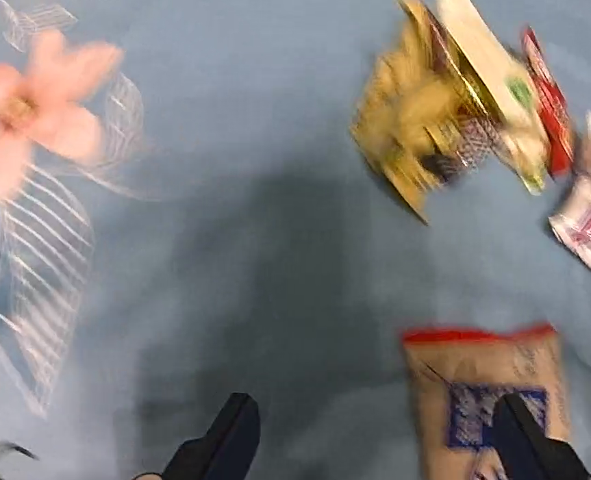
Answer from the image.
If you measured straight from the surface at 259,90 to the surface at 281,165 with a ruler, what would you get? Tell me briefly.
Close to 1.6 inches.

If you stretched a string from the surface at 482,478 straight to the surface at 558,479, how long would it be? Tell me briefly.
roughly 2.8 inches

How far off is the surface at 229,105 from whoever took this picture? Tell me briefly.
The camera is 6.7 inches from the surface at 229,105.

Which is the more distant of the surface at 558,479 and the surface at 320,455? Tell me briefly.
I think the surface at 320,455.

